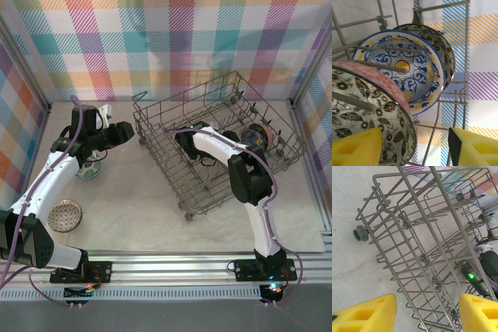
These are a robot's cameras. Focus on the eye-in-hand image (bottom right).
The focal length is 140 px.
| the small wheel located at (361, 232) range from camera | 11 inches. |
| the small wheel located at (361, 232) sideways correction | Left by 5 inches. |
| the rack located at (421, 235) left-right relation to gripper | Left. |
| forward gap from the gripper tips along the gripper's pointing direction to the rack located at (421, 235) | 13 inches. |
